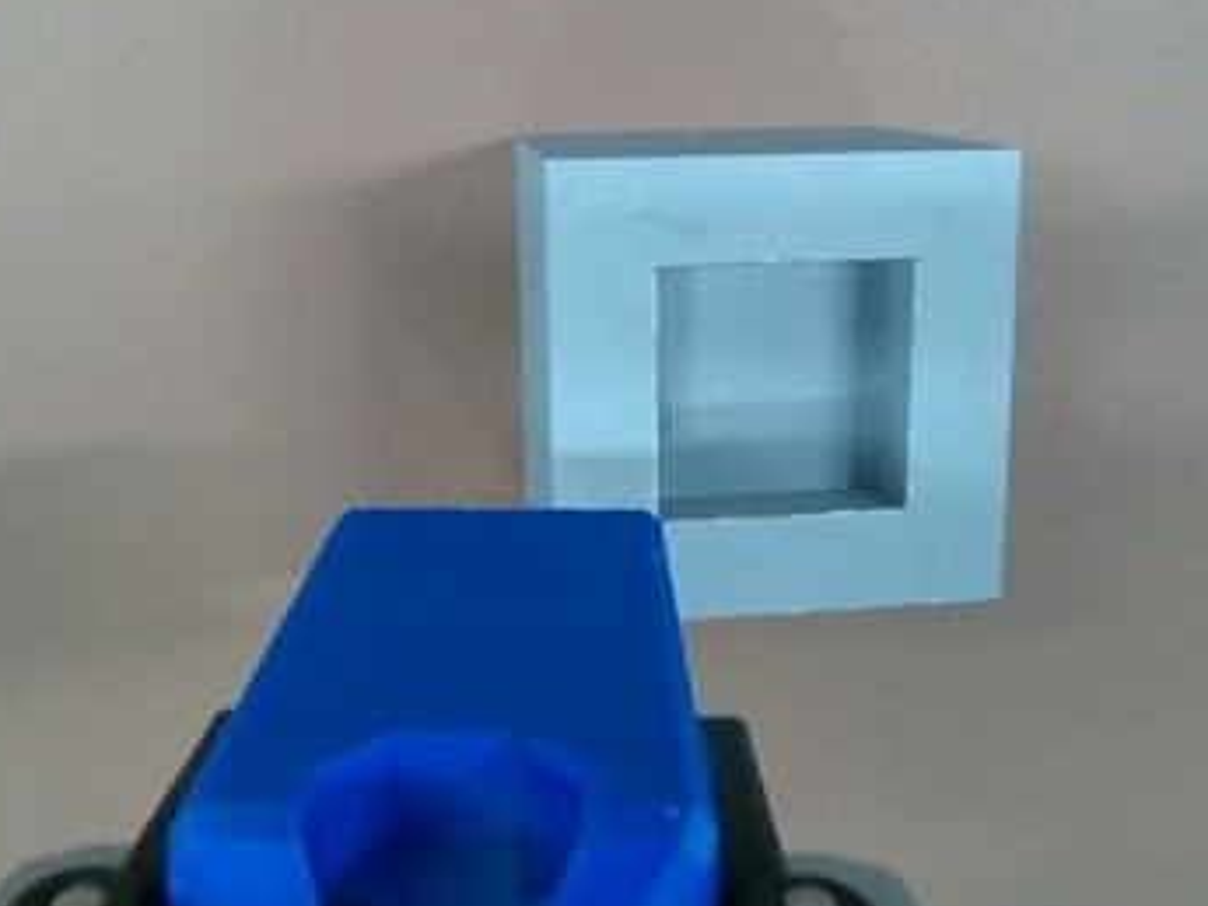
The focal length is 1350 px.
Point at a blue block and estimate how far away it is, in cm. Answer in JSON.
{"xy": [439, 876], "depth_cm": 12.1}
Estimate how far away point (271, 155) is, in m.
0.312
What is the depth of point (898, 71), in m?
0.326
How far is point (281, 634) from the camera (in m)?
0.142
